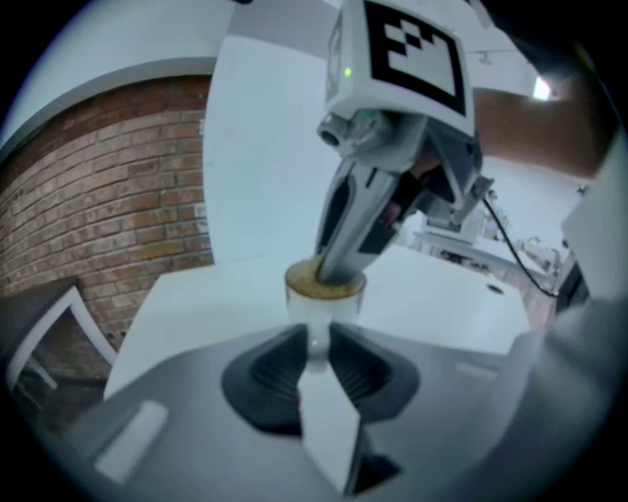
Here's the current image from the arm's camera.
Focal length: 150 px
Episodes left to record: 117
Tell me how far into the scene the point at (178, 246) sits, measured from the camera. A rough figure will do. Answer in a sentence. The distance from the camera to the point at (178, 246) comes out to 17 inches.
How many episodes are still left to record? 117 episodes
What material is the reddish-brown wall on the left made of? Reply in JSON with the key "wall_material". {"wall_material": "brick"}
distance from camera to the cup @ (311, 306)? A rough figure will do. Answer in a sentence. Along the camera's viewing axis, the cup @ (311, 306) is 5 inches out.
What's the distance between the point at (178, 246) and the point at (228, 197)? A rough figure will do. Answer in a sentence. The distance separating the point at (178, 246) and the point at (228, 197) is roughly 12 inches.
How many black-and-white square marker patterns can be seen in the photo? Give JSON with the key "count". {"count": 1}
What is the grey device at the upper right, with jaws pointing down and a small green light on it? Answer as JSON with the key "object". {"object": "gripper"}
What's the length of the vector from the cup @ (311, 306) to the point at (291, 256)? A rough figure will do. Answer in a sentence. The estimated distance from the point at (291, 256) to the cup @ (311, 306) is 13 inches.
